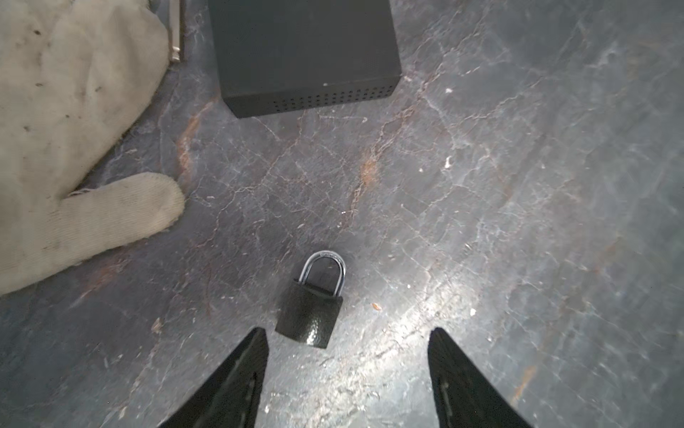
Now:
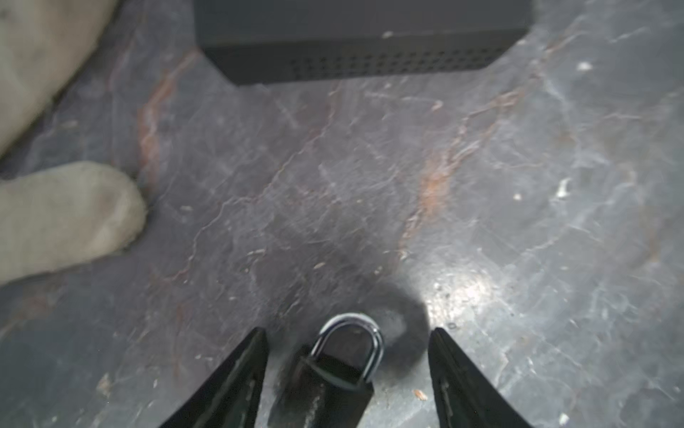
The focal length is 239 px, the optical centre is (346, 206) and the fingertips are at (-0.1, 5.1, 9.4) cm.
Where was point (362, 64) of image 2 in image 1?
[315, 100]
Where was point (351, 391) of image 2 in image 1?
[329, 298]
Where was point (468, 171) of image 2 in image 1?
[388, 157]
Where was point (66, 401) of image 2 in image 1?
[129, 341]
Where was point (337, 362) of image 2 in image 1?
[318, 287]
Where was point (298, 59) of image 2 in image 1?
[277, 100]
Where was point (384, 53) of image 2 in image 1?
[326, 93]
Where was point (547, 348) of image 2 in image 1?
[454, 265]
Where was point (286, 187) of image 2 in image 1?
[275, 177]
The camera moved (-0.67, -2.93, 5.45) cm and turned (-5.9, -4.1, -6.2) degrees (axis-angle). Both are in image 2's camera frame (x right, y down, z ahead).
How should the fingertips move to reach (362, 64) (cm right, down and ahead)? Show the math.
In image 1: (315, 100)
Lens distortion: small, but non-square pixels can throw off triangulation
Estimated depth ≈ 8.4 cm
Right of the camera ≈ 0.5 cm
Down from the camera ≈ -4.7 cm
From the fingertips = (right, down, depth) − fingertips = (0.5, -4.7, 8.4) − (-0.1, 5.1, 9.4) = (0.6, -9.8, -1.0) cm
Between the fingers? no
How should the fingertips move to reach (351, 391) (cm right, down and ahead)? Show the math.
In image 1: (329, 298)
Lens distortion: small
Corrected for the turn = (329, 298) rotated by (5.9, 4.1, 6.2) degrees = (338, 269)
Disparity in y = 269 − 391 = -122 px
Pixels from centre = 269 − 206 = 63 px
Depth = (focal length × move down − pixels from centre × move ahead) ÷ disparity = (239 × (-2.93) − 63 × 5.45) ÷ (-122) = (-700.27 − 343.35) ÷ (-122) = -1043.62 ÷ (-122) = 8.6 cm
Right of the camera ≈ 0.2 cm
Down from the camera ≈ 6.2 cm
From the fingertips = (right, down, depth) − fingertips = (0.2, 6.2, 8.6) − (-0.1, 5.1, 9.4) = (0.3, 1.1, -0.8) cm
Between the fingers? yes
